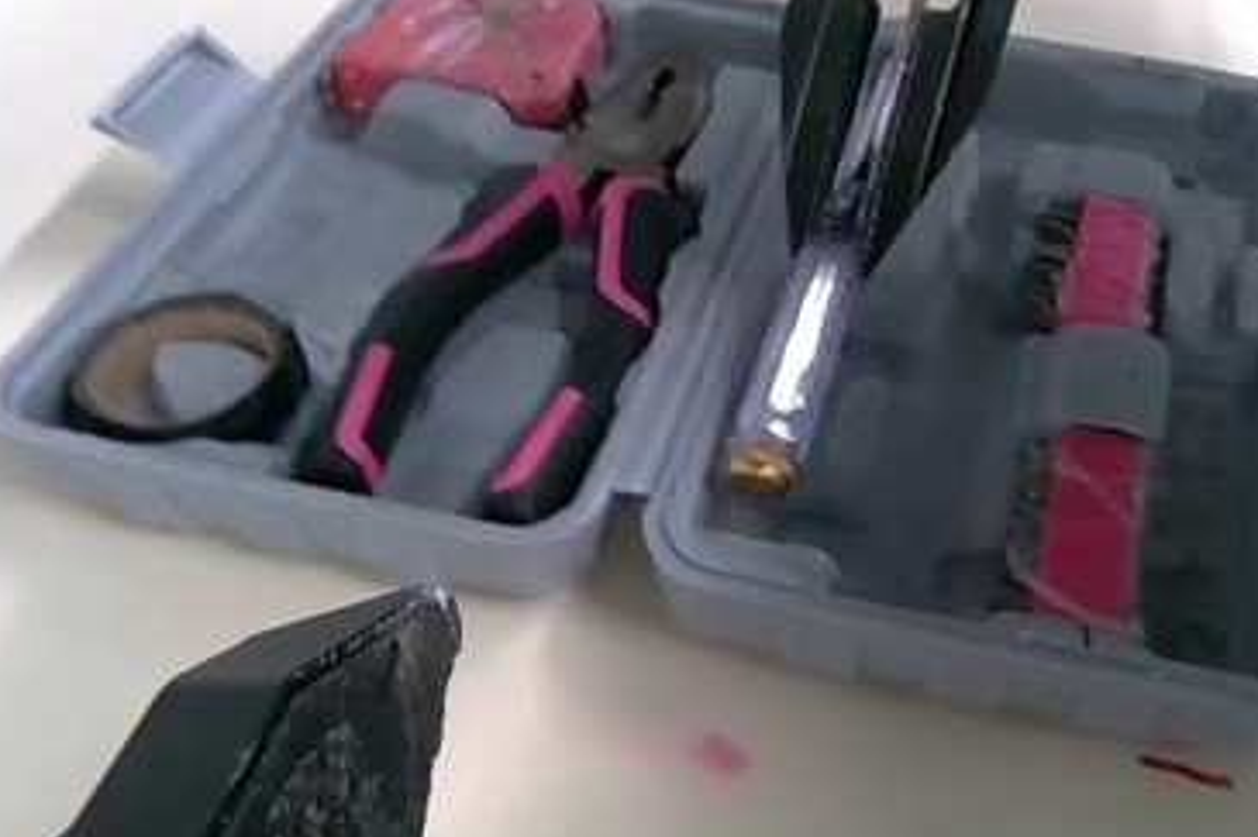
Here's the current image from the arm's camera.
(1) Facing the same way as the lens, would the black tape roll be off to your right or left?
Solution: Left.
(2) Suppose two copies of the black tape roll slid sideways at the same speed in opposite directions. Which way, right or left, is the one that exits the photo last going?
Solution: Right.
